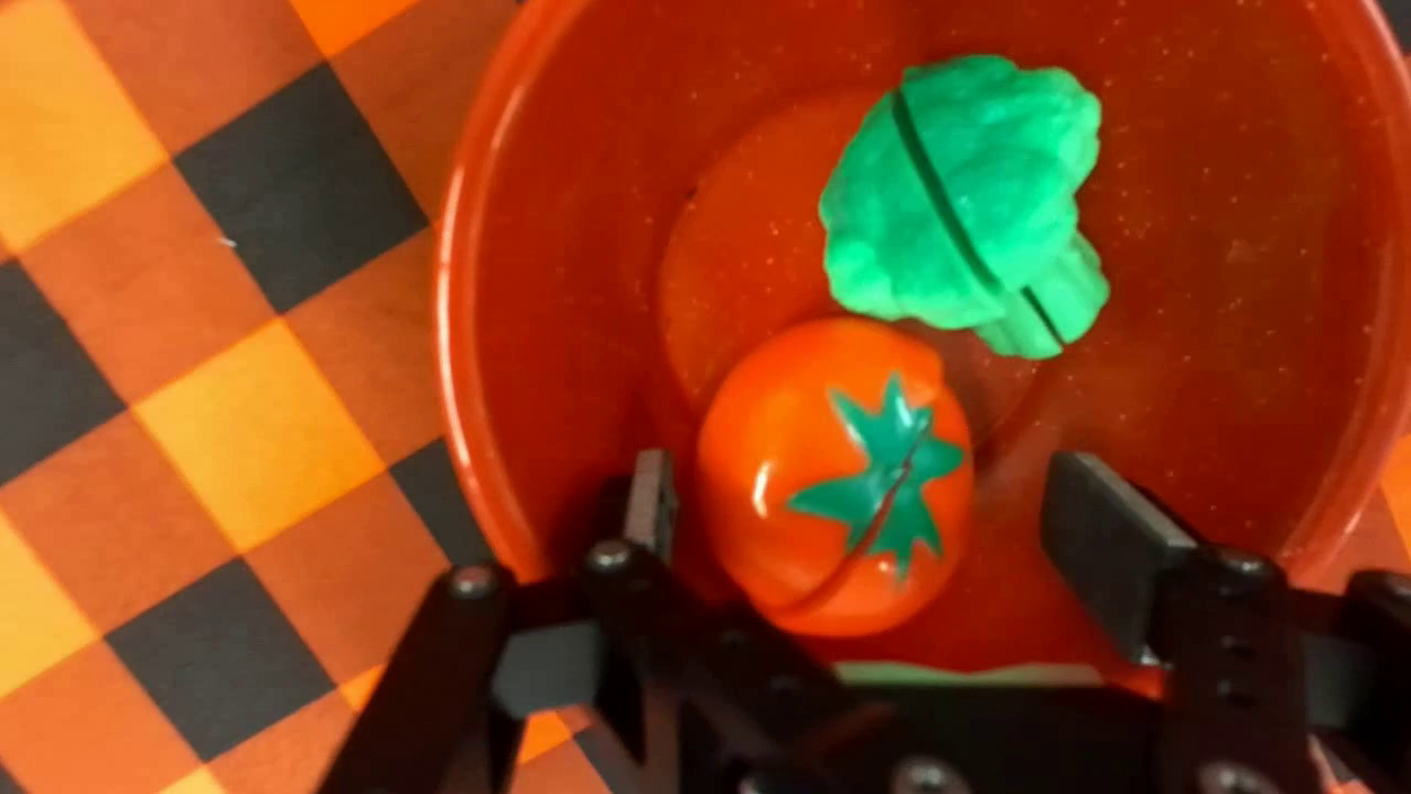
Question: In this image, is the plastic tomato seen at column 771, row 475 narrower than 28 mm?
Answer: no

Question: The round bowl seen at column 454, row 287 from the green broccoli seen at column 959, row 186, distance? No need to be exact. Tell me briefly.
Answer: Just about 86 mm.

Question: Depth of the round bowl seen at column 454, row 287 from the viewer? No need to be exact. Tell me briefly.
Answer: Somewhere near 140 mm.

